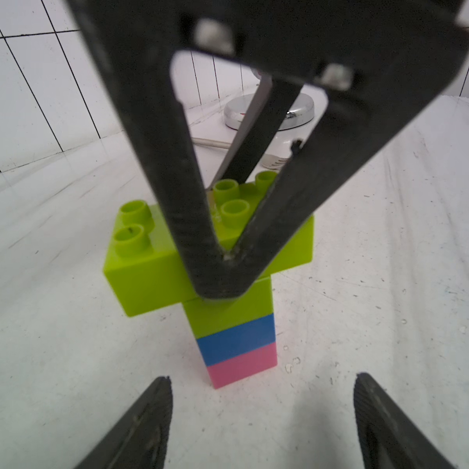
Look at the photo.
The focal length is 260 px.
Which side, left or right, should the arm veer to avoid clipping the wide lime brick near (149,268)?
a: left
b: right
-> b
Making a two-panel strip of the half-built spoon near (236,336) and the wide lime brick near (149,268) arranged as they are in the photo, which panel goes on the right, the half-built spoon near (236,336) or the wide lime brick near (149,268)?
a: the wide lime brick
b: the half-built spoon
-> b
